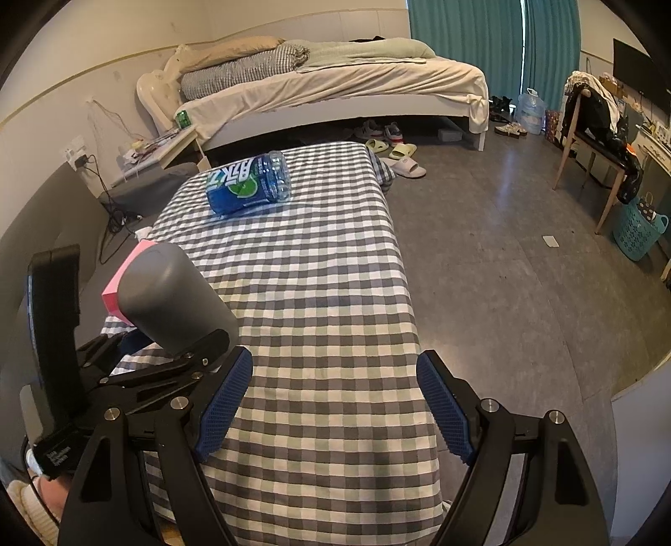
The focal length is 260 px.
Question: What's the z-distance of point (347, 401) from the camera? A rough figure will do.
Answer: 18cm

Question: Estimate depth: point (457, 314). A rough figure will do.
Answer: 77cm

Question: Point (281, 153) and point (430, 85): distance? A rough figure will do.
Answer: 141cm

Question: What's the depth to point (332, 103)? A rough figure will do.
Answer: 125cm

